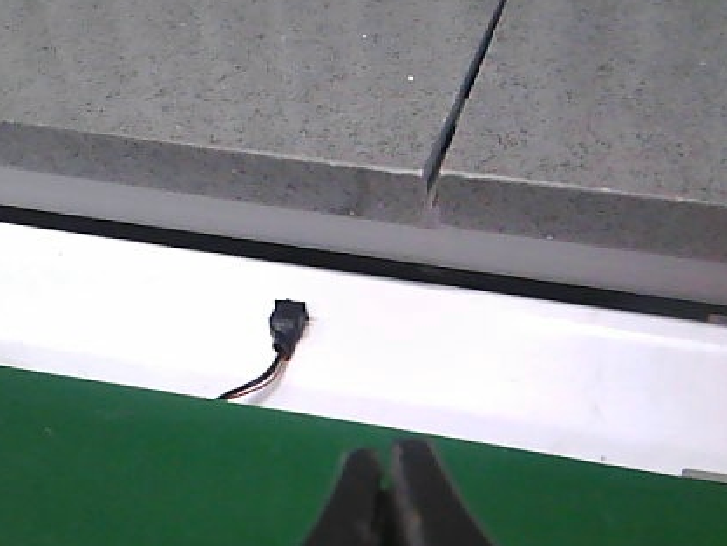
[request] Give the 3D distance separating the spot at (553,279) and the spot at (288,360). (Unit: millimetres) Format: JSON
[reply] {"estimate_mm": 176}
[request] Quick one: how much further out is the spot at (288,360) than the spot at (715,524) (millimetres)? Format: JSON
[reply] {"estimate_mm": 179}
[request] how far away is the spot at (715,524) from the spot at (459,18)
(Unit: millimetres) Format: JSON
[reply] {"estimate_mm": 429}
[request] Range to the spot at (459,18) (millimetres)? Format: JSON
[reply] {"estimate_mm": 650}
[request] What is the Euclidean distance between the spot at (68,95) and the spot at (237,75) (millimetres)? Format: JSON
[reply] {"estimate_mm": 114}
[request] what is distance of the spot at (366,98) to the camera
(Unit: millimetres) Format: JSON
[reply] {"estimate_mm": 567}
